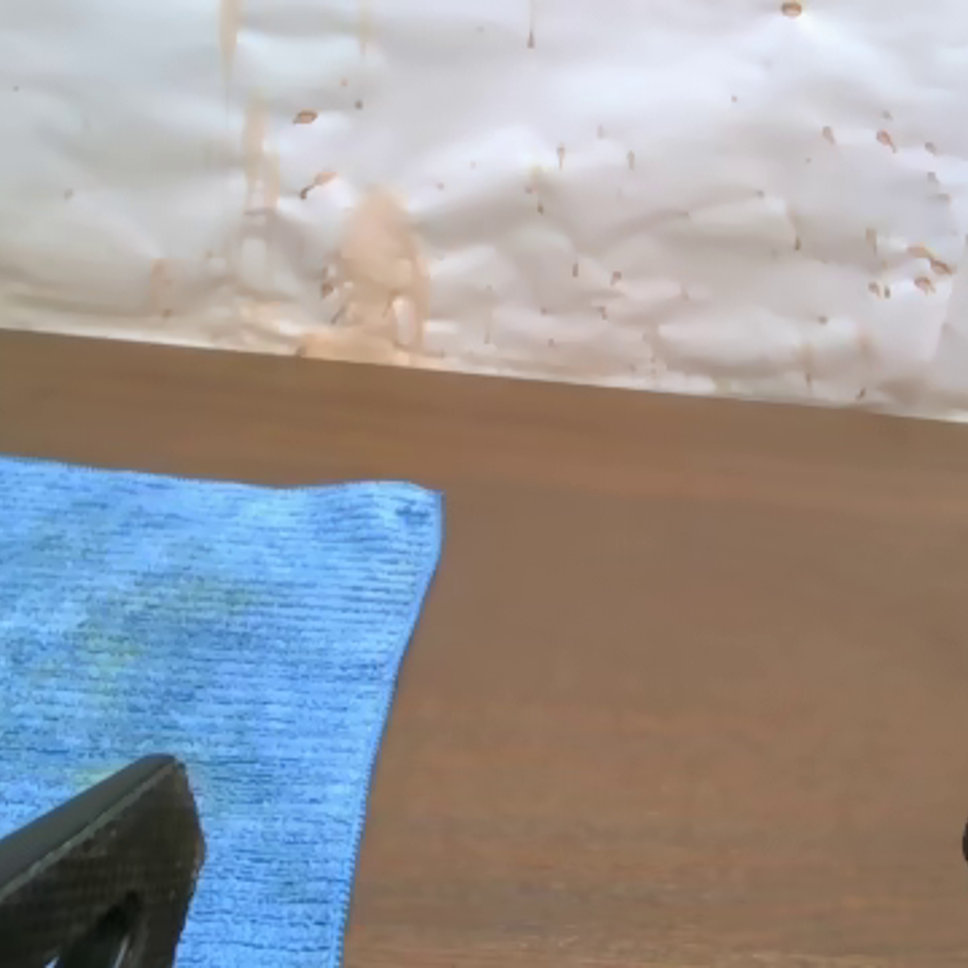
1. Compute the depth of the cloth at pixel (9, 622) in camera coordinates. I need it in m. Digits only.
0.349
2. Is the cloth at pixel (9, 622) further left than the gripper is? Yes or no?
yes
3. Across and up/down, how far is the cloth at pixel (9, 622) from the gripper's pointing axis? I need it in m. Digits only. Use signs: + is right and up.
[-0.237, -0.130]
